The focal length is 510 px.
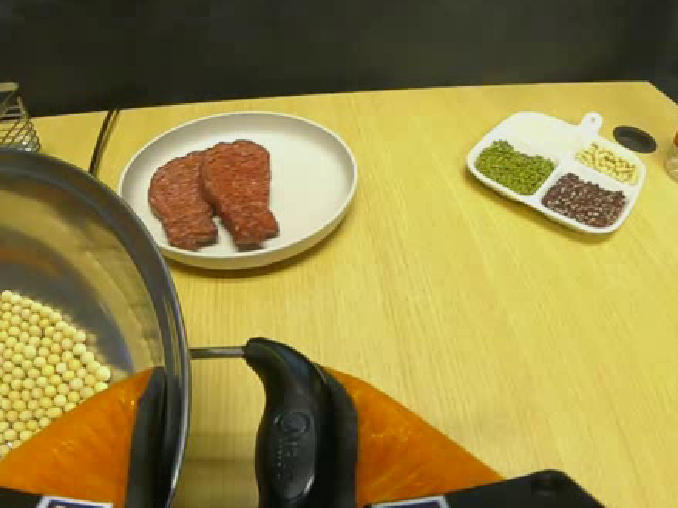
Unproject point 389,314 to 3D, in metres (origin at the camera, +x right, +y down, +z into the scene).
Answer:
(0.037, 0.049, 0.353)

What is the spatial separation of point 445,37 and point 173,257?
451 mm

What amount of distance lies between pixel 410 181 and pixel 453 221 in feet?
0.22

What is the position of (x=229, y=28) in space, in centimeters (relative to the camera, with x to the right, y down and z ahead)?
(-12.3, -30.0, 51.8)

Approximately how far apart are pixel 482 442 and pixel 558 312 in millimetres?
127

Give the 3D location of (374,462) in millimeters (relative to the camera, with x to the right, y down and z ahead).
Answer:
(10, 52, 100)

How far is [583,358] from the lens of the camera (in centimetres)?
31.5

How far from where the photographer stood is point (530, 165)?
45.3 cm

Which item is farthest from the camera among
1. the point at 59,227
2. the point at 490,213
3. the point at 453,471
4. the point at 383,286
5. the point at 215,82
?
the point at 215,82

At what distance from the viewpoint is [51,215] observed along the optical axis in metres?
0.20

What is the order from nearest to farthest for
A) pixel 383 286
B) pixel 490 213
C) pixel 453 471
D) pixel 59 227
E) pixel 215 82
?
pixel 453 471
pixel 59 227
pixel 383 286
pixel 490 213
pixel 215 82

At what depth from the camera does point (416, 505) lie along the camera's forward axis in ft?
0.26

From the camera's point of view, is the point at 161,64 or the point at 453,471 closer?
the point at 453,471

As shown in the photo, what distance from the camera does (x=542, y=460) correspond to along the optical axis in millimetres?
263

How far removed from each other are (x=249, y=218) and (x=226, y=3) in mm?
315

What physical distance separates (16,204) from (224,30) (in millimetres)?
423

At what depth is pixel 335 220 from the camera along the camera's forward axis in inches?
15.19

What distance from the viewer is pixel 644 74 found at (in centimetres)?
63.5

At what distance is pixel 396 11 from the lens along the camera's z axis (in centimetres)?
52.9

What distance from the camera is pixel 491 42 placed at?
0.57m

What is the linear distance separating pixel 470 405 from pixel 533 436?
0.05 meters

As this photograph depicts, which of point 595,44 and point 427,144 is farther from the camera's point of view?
point 595,44

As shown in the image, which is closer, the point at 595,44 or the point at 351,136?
the point at 351,136
